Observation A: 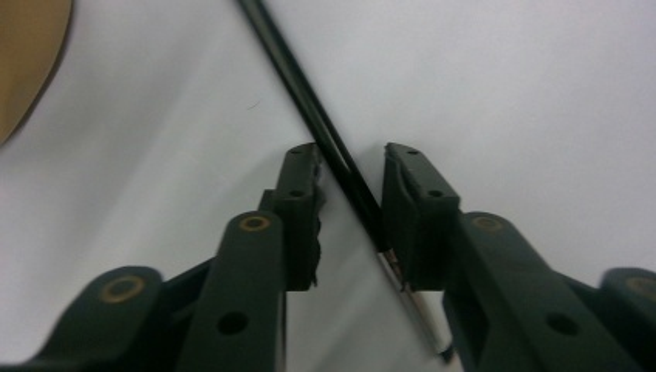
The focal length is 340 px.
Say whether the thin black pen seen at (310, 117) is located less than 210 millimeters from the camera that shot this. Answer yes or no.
Yes.

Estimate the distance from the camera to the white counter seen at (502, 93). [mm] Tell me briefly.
Maybe 103 millimeters.

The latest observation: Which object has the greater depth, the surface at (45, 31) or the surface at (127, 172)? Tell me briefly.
The surface at (127, 172), it's more distant.

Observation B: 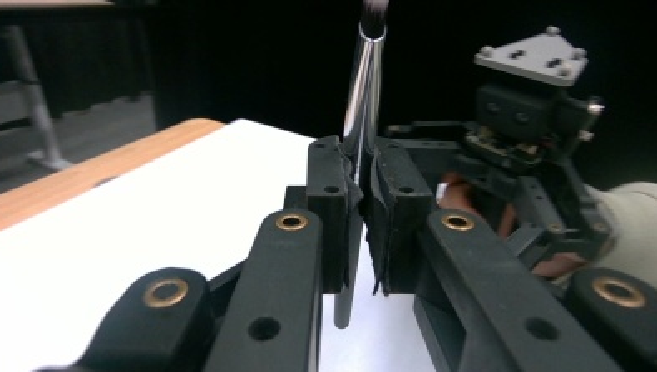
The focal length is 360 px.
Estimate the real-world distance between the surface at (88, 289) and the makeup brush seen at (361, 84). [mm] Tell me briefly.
My estimate is 301 millimeters.

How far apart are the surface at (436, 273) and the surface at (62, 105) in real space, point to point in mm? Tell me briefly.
Around 2518 millimeters.

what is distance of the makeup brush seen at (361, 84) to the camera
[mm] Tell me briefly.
95 millimeters.

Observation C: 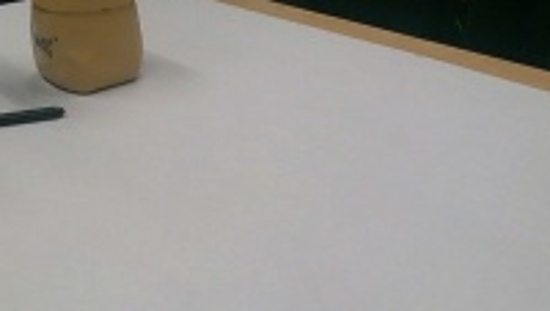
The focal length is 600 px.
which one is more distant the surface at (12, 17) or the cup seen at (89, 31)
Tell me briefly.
Looks like the surface at (12, 17).

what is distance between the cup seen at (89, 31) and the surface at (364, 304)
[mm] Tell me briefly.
The distance is about 256 millimeters.

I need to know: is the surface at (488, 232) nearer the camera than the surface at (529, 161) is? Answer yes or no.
Yes.

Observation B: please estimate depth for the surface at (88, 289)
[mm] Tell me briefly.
Its depth is about 289 millimeters.

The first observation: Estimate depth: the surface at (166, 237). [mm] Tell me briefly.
The depth is 110 millimeters.

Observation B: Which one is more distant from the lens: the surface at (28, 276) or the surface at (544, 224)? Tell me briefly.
It's the surface at (28, 276).

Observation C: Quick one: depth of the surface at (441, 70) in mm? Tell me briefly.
455 millimeters from the camera.

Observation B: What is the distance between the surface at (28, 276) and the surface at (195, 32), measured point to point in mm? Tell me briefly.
Straight line: 1147 millimeters.

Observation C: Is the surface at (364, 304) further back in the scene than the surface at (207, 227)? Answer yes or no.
No.

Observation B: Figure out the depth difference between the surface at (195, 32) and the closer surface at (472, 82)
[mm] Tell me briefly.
by 401 millimeters

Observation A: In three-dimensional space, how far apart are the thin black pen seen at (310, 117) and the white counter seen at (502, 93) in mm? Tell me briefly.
Close to 59 millimeters.

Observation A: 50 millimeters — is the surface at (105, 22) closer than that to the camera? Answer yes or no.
No.

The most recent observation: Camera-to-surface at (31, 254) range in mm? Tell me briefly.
243 millimeters.

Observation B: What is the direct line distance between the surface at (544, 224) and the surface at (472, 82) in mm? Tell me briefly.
Around 748 millimeters, point to point.

